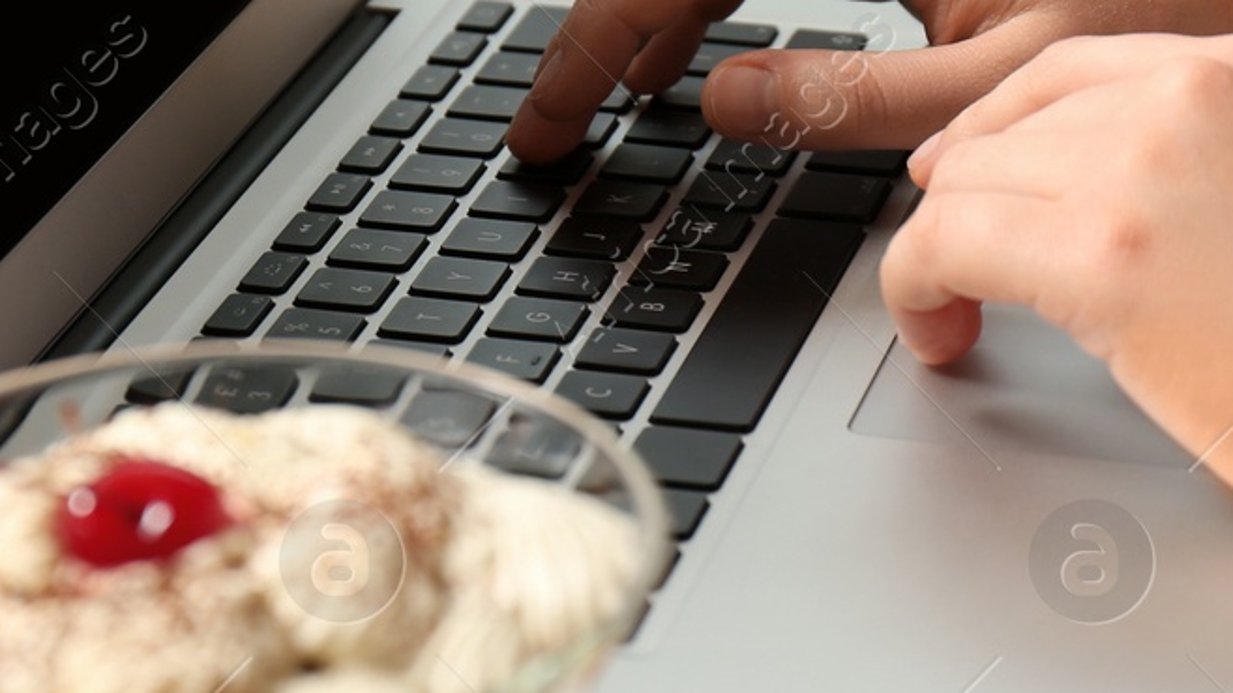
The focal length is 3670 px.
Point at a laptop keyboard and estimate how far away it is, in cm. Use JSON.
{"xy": [561, 259], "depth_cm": 66.0}
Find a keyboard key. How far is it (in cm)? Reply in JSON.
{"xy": [757, 326], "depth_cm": 63.2}
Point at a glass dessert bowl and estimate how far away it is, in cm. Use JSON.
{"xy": [208, 677], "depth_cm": 45.7}
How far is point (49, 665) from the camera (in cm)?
45.7
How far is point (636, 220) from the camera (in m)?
0.673
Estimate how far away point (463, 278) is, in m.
0.652
